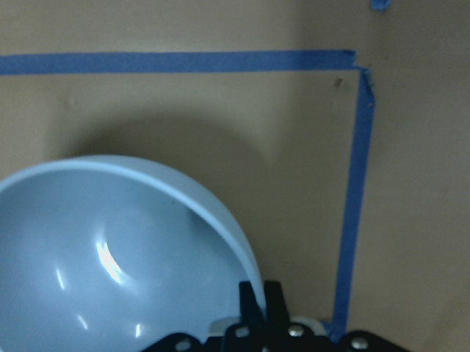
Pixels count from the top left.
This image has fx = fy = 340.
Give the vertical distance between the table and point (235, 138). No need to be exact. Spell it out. zero millimetres
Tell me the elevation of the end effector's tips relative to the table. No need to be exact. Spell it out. forty-eight millimetres
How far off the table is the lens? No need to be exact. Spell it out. one hundred eighty-three millimetres
